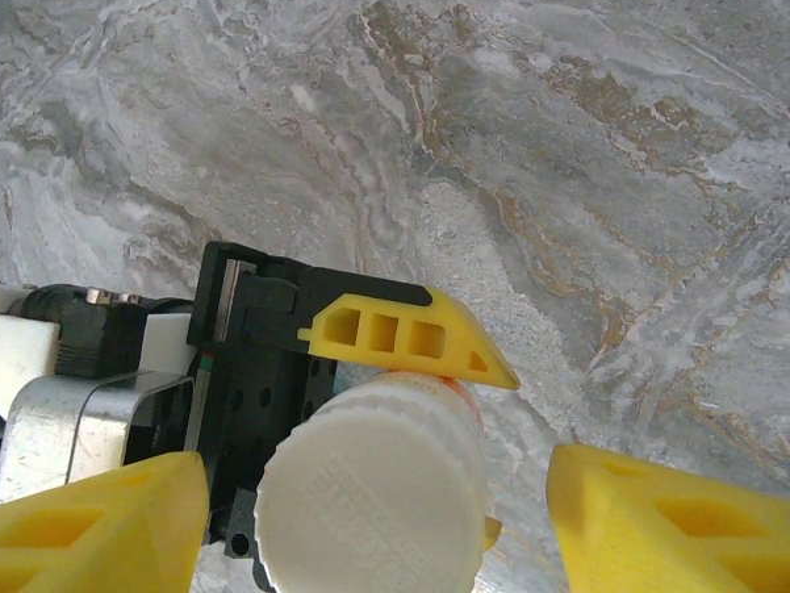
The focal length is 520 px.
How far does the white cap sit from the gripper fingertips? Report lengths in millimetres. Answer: 7 millimetres
